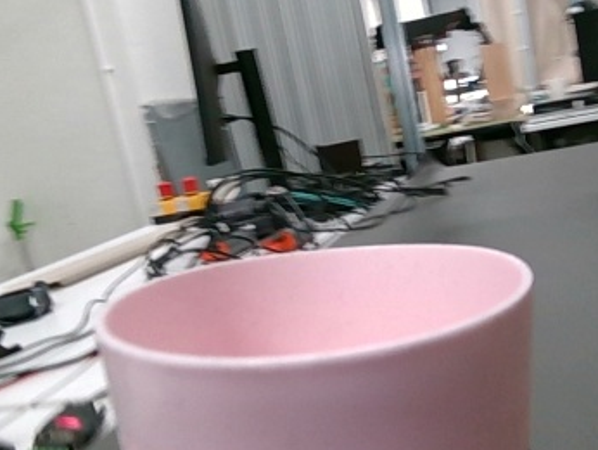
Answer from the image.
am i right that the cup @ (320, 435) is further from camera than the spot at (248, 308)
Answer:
no
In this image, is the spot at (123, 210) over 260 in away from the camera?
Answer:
no
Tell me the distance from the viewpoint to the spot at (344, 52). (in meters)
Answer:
roughly 2.776 m
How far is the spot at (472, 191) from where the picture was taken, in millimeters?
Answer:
roughly 1163 mm
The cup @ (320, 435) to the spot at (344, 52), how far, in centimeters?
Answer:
roughly 280.0 cm
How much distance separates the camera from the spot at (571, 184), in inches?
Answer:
roughly 40.4 in
